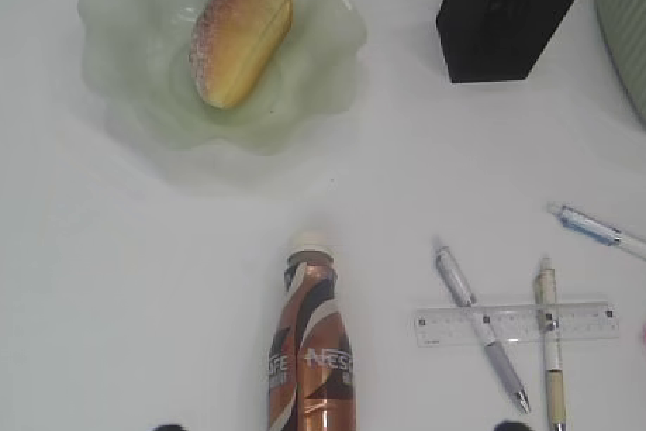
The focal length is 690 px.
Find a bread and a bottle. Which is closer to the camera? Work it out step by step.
Bread: pixel (244, 24), depth ≈ 52.5 cm
Bottle: pixel (308, 364), depth ≈ 43.7 cm
Compare the depths: 43.7 < 52.5
Answer: bottle
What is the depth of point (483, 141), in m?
0.592
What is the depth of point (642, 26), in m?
0.584
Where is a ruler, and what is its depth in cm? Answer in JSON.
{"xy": [581, 320], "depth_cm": 53.7}
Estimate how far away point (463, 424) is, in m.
0.494
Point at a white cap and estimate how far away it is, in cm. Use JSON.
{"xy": [308, 240], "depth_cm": 48.9}
